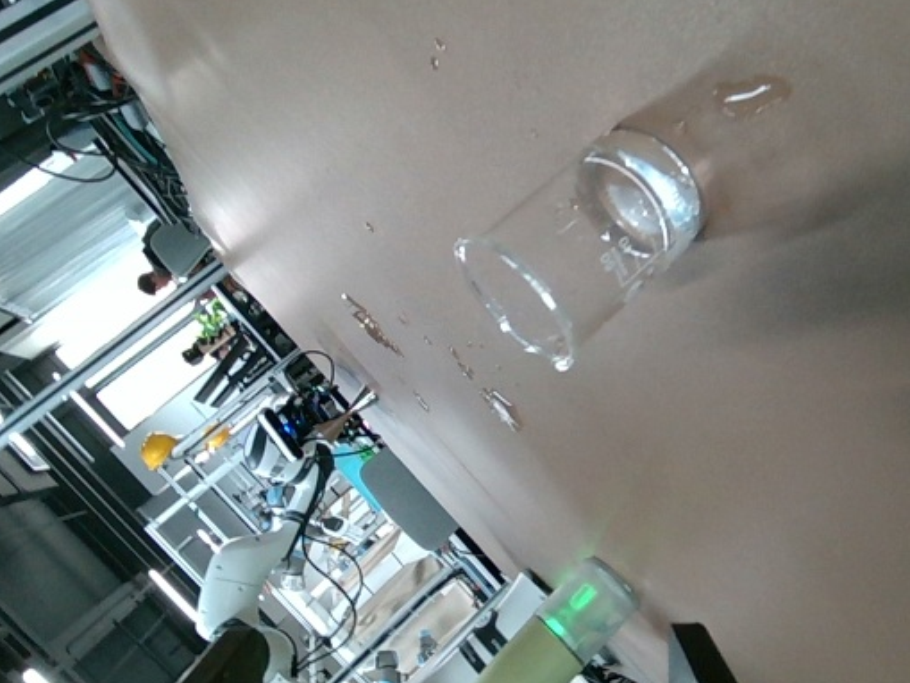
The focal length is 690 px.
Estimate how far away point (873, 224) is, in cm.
16.4
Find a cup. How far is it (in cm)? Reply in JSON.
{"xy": [610, 222], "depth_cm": 19.4}
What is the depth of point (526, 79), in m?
0.23
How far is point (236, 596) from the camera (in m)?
1.25
